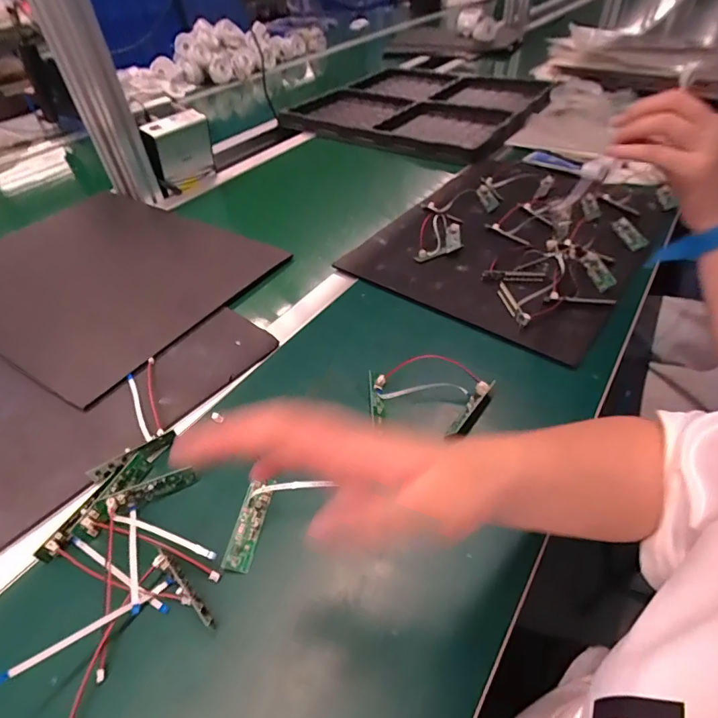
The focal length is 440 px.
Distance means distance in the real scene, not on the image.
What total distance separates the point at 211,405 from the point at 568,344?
42.3 cm

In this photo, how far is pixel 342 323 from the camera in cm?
57.7

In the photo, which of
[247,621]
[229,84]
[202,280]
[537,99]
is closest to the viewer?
[247,621]

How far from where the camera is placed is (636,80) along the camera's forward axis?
3.726ft

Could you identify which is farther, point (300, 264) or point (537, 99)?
point (537, 99)

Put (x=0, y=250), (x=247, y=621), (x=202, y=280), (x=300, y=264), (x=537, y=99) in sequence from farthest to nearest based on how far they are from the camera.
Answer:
(x=537, y=99) → (x=0, y=250) → (x=300, y=264) → (x=202, y=280) → (x=247, y=621)

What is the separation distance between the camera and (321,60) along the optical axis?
1960 millimetres

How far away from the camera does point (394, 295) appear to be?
0.60m

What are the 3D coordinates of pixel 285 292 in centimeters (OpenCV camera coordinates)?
(-10.9, -9.9, 65.6)

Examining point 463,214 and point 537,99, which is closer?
point 463,214

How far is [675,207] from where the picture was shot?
0.67 metres

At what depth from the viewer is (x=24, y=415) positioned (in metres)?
0.48

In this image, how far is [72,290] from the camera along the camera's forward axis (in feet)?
2.15

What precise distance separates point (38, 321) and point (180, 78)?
3.762ft

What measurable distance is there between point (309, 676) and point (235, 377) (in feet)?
0.99

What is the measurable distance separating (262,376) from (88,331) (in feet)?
0.83

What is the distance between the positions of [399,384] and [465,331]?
0.12 meters

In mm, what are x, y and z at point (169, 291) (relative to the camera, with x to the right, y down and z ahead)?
(-266, -94, 617)

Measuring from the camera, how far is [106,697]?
30.5cm

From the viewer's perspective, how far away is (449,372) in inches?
18.29

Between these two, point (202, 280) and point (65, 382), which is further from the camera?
point (202, 280)

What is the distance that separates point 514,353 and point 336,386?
0.21 meters

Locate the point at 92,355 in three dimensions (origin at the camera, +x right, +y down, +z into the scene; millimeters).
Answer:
(-326, -5, 540)
